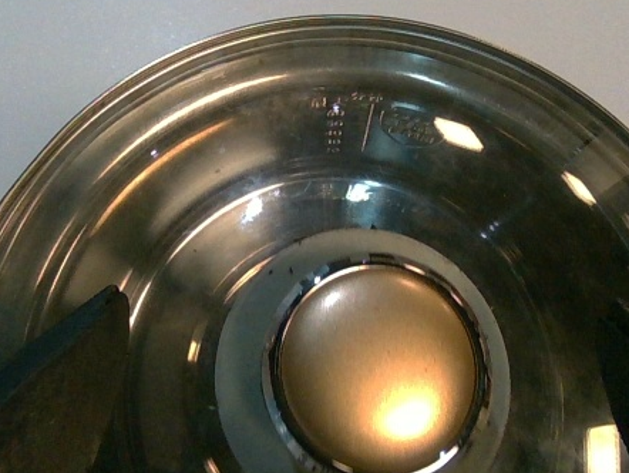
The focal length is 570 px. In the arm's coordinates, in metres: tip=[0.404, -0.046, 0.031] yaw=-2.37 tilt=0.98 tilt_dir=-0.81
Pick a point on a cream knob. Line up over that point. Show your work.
Cream knob: pixel (377, 372)
Where the gripper would land: (352, 324)
Error right in the image ≈ 0.005 m
Error up in the image ≈ -0.009 m
Image right, in the arm's axes = (cos(yaw), sin(yaw)) = (cos(-2.37), sin(-2.37)) = (-0.717, -0.697)
Image up, in the arm's axes = (-sin(yaw), cos(yaw)) = (0.697, -0.717)
Move = error right · image right + error up · image up = 0.005 · (-0.717, -0.697) + (-0.009) · (0.697, -0.717) = (-0.010, 0.003) m
Goal = tip + move = (0.404, -0.046) + (-0.010, 0.003) = (0.394, -0.043) m
Length of the move = √((-0.010)² + 0.003²) = 0.010 m
Lined up already (within 0.02 m)? 0.010 < 0.02, so yes
